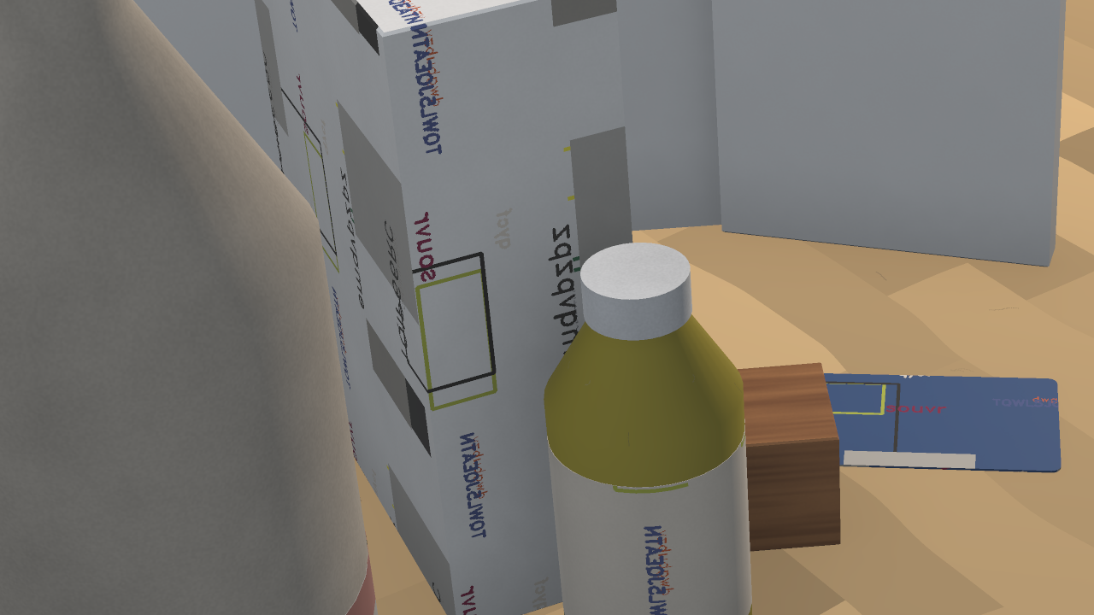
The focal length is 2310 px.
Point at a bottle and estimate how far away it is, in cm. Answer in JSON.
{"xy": [648, 448], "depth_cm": 62.7}
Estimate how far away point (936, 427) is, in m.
0.78
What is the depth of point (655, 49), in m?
0.87
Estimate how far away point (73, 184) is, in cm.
41.0
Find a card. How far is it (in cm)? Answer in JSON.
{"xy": [946, 422], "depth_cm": 78.0}
